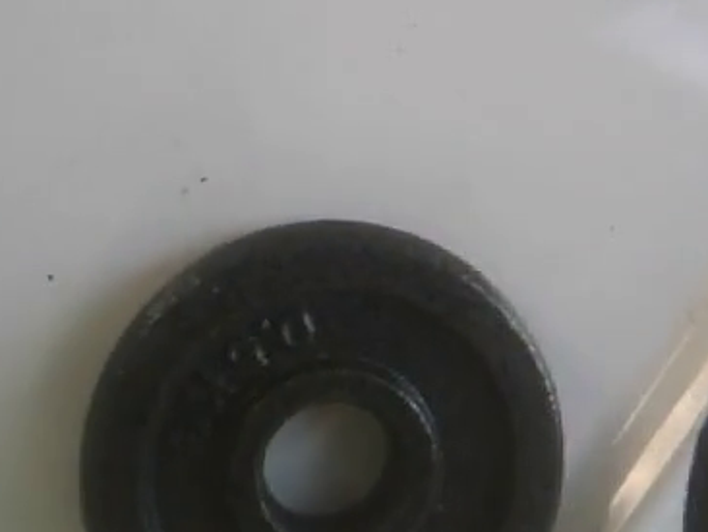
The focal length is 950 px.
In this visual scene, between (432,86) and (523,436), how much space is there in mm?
75

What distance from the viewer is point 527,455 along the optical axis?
19.4cm

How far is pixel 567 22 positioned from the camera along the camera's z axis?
0.208 meters

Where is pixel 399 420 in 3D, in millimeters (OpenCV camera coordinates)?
(9, 31, 190)

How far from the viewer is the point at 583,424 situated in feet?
0.690

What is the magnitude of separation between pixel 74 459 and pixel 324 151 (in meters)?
0.081

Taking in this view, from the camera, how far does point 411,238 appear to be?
7.50 inches

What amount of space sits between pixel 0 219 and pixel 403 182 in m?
0.082

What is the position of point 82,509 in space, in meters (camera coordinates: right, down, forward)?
(-0.052, 0.047, 0.183)

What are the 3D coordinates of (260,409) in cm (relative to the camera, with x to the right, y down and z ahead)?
(-1.8, 2.8, 18.5)

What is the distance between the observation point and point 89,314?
7.57 inches

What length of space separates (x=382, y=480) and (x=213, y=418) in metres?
0.038

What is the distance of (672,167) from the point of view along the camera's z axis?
0.696 feet

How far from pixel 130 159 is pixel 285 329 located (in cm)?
4.8

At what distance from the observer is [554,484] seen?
0.643ft

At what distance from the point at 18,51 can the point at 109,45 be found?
0.058 ft

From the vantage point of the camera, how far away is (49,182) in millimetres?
190

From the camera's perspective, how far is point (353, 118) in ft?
0.657
